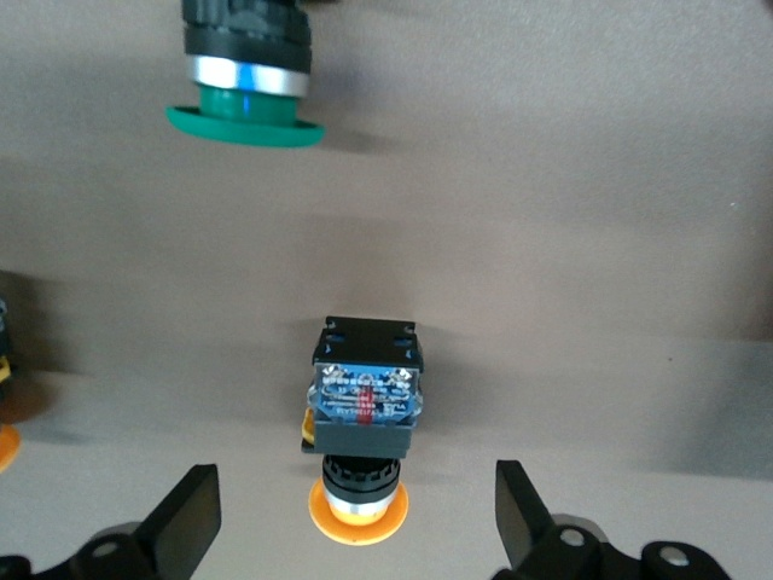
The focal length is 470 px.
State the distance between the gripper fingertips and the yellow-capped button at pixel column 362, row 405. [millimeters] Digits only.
31
